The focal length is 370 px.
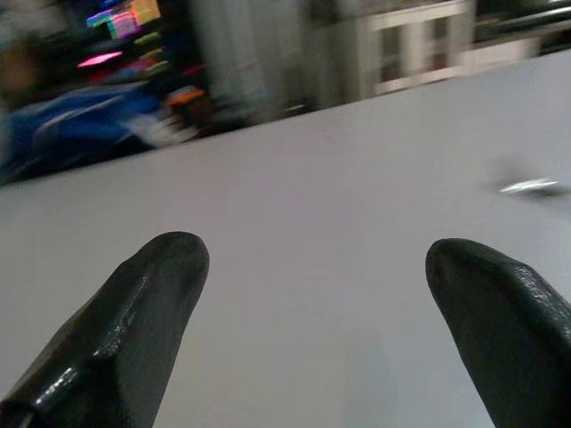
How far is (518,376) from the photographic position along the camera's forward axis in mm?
66

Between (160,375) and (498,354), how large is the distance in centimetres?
6.9

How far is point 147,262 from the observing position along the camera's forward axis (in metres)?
0.076

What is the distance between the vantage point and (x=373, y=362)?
17.1 cm

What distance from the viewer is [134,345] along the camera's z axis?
0.064 meters

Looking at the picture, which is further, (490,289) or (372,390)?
(372,390)

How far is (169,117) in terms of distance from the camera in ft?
2.829

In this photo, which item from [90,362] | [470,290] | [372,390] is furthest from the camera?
[372,390]

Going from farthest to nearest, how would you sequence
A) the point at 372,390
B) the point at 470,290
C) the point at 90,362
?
the point at 372,390 > the point at 470,290 > the point at 90,362

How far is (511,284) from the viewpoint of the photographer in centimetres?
7.0

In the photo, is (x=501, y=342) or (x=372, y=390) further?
(x=372, y=390)

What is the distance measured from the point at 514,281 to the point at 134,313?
7.2cm

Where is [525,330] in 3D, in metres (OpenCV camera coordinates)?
(0.042, 0.021, 0.064)

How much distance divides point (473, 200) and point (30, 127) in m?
0.855

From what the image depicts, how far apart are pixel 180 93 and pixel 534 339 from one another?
89.5 cm

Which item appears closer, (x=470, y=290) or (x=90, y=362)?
(x=90, y=362)

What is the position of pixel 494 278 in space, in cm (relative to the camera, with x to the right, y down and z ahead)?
(4.2, 1.3, 7.4)

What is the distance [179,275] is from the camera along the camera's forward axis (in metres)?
0.085

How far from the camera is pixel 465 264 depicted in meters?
0.086

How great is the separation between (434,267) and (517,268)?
0.029 m

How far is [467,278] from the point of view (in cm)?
8.4

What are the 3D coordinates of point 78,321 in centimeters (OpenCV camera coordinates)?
(-3.6, 1.8, 6.2)
